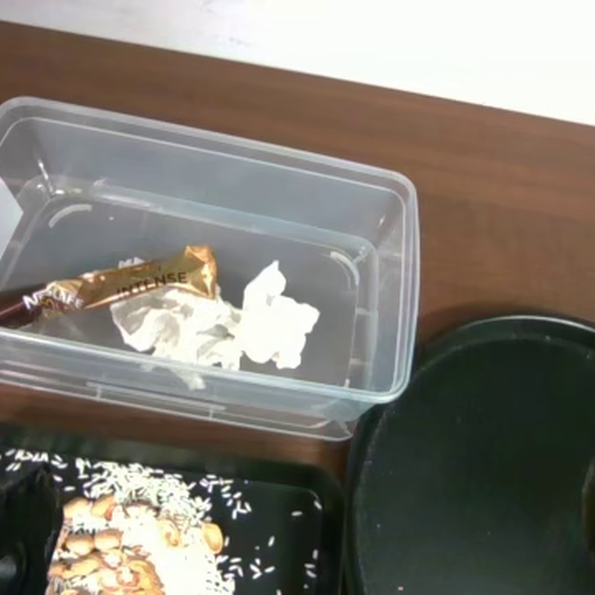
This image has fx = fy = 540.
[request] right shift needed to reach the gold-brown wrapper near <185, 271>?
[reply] no
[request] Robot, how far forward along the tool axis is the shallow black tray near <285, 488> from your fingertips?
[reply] around 0.222 metres
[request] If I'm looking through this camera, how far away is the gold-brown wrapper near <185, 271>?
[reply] around 0.405 metres
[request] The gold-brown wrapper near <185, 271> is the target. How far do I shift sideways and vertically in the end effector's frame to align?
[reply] left by 0.105 metres; down by 0.088 metres
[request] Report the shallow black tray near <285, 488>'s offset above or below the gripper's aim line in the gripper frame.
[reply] down by 0.226 metres
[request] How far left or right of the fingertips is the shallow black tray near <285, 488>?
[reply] left by 0.029 metres
